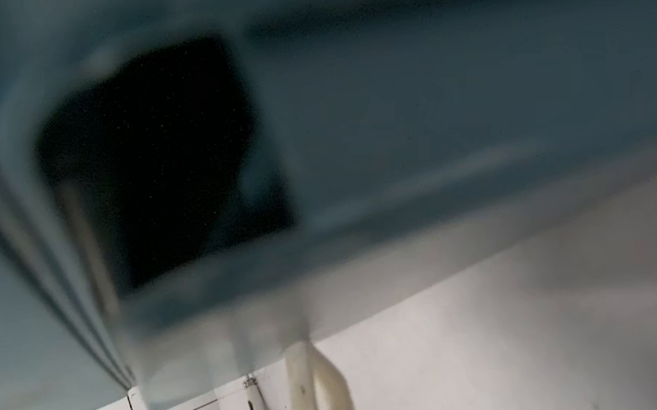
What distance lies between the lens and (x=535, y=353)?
10.4 centimetres

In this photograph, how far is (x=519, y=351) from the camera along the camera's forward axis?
108 millimetres

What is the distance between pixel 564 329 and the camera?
9.6 centimetres

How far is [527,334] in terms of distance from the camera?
10.5 cm

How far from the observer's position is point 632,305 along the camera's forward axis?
0.083m

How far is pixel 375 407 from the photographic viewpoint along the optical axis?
17.9 centimetres
